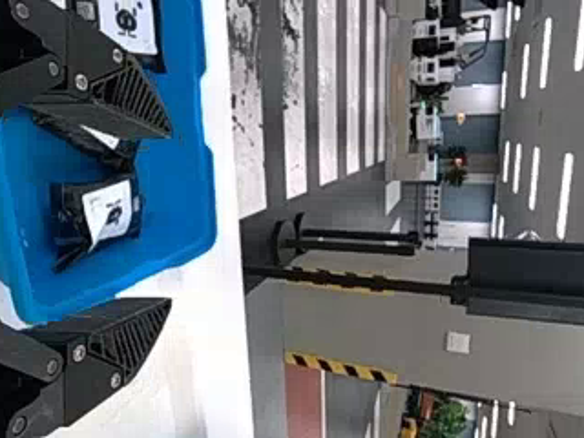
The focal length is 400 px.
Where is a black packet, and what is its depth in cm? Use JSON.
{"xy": [93, 207], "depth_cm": 32.9}
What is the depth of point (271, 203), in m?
2.551
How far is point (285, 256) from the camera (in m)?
2.763
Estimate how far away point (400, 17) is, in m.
6.400
